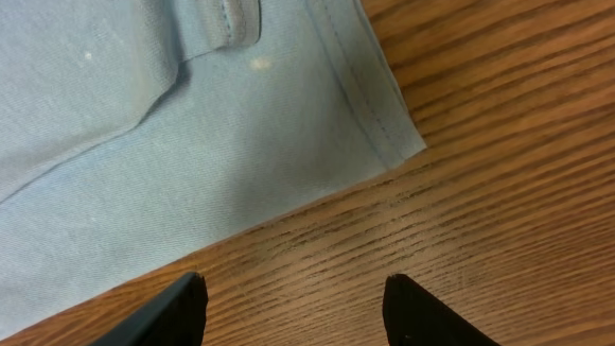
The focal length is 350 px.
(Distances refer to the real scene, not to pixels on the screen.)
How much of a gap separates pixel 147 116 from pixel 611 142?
6.75 inches

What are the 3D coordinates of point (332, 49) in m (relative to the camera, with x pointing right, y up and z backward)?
(0.009, 0.043, -0.118)

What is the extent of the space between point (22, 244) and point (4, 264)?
0.057 ft

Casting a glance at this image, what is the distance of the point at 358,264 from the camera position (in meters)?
0.15

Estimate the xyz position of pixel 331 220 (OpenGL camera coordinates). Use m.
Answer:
(0.010, -0.019, -0.143)

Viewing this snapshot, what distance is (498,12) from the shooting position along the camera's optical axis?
0.369 ft

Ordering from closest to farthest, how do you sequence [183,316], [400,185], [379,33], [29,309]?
1. [183,316]
2. [379,33]
3. [400,185]
4. [29,309]

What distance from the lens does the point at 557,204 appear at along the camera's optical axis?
13.6 cm

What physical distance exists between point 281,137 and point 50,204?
107 millimetres

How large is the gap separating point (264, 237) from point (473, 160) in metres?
0.09

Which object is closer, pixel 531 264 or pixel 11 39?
pixel 11 39

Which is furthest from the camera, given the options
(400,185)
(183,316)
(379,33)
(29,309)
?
(29,309)

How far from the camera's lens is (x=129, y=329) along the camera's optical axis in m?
0.06

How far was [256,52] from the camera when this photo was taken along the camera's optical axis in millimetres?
119

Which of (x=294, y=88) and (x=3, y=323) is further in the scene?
(x=3, y=323)

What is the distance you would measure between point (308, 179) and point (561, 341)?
13.9cm

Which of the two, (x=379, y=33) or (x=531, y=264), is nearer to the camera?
(x=379, y=33)

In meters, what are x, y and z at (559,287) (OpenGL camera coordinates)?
(0.107, -0.048, -0.150)

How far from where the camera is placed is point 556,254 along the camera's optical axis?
145mm

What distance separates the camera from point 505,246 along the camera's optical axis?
144 millimetres

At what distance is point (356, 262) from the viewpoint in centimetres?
15.0

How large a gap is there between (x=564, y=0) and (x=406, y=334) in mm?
114

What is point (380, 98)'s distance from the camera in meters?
0.12
